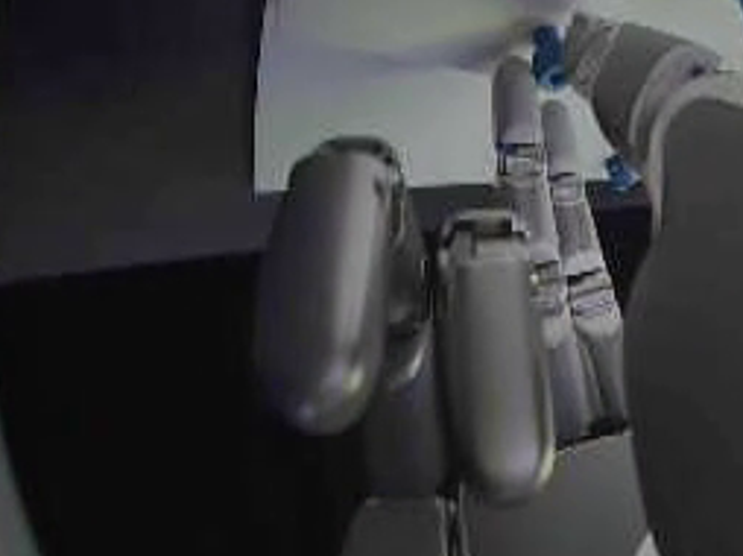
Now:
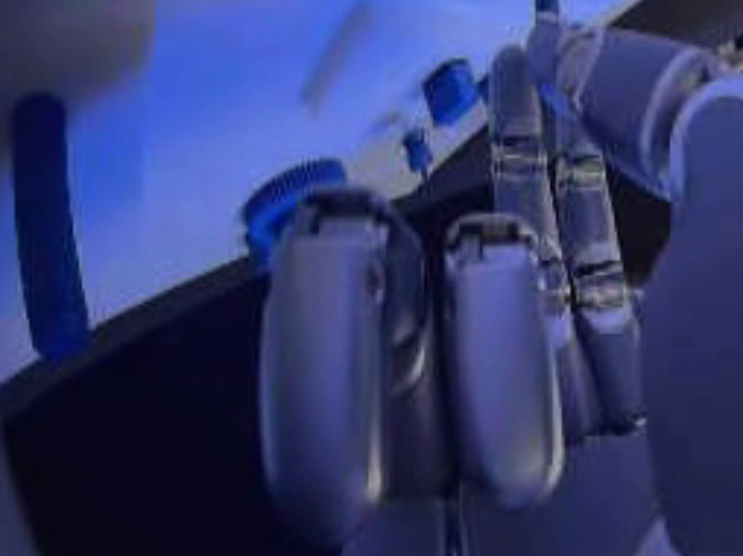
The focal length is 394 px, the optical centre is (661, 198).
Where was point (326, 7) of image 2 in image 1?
out of view
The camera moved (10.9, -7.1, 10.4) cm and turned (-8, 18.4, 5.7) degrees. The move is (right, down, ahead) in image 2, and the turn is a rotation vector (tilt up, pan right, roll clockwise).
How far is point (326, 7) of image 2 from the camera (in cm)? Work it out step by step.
Same point in image 1: out of view, so can't triangulate
Depth by eye ≈ 8.6 cm
